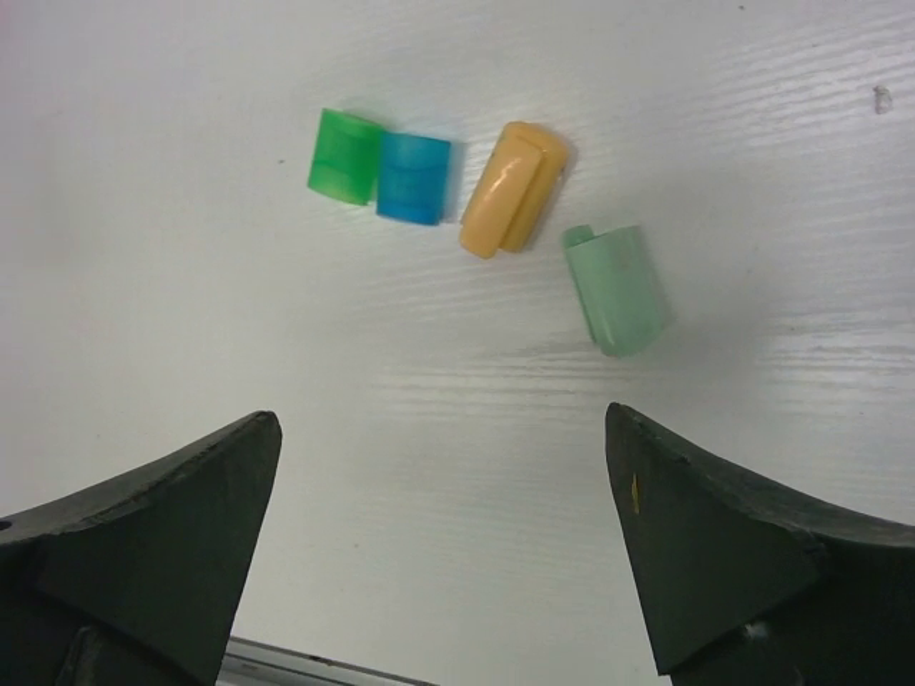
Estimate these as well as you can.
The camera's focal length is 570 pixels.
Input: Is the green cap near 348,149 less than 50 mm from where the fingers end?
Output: Nope
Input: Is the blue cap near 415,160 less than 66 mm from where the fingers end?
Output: Nope
